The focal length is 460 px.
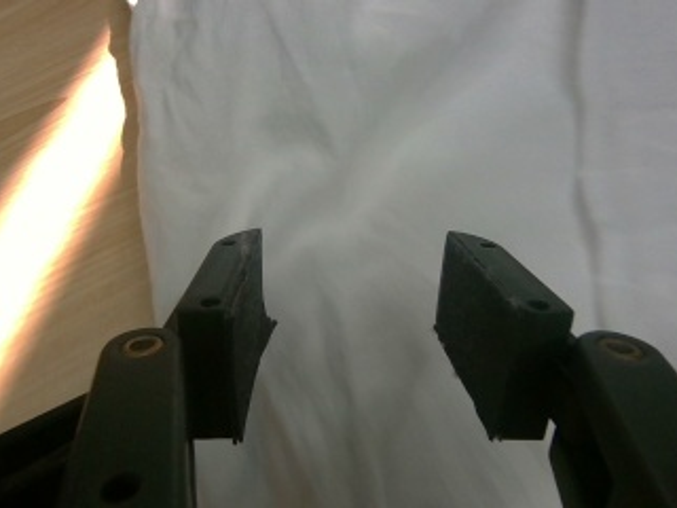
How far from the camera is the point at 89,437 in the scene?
2.03 inches

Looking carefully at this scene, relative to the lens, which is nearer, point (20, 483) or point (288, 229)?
point (20, 483)

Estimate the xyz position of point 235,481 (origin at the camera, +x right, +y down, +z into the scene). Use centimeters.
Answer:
(-3.0, 6.5, 12.9)

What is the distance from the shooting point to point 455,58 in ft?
0.626

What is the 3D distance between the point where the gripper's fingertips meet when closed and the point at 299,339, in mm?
42

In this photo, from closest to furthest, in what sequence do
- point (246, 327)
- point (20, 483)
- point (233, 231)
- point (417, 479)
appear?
point (20, 483), point (246, 327), point (417, 479), point (233, 231)

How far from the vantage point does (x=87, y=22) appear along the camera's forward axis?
0.221m

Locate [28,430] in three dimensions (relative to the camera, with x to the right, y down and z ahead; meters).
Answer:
(-0.044, 0.025, 0.063)

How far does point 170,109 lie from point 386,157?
95 millimetres

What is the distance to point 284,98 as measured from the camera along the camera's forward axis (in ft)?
0.632

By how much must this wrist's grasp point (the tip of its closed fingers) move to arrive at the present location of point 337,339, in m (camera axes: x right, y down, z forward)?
(-0.003, 0.020, 0.033)

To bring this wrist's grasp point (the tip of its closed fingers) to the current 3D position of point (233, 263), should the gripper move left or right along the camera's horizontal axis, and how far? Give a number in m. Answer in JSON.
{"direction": "left", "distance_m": 0.024}

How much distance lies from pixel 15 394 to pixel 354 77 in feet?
0.564

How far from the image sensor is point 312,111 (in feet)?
0.622

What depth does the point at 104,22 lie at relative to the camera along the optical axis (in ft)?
0.723

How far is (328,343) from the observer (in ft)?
0.480

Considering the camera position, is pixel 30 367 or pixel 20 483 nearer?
pixel 20 483

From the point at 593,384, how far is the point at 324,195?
0.120 m

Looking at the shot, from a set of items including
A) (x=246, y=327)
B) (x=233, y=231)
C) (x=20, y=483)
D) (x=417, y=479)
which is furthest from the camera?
(x=233, y=231)

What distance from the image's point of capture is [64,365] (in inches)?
5.70

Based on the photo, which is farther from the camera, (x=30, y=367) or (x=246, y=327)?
(x=30, y=367)

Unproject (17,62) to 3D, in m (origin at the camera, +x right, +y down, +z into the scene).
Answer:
(-0.154, -0.092, 0.210)

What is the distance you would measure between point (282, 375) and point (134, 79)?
14.8 cm

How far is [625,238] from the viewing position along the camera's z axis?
0.502 feet

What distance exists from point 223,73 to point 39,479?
0.587ft

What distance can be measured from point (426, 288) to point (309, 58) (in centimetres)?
11.7

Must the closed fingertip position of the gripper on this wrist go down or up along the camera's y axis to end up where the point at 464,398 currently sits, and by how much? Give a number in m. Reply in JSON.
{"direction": "down", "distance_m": 0.035}
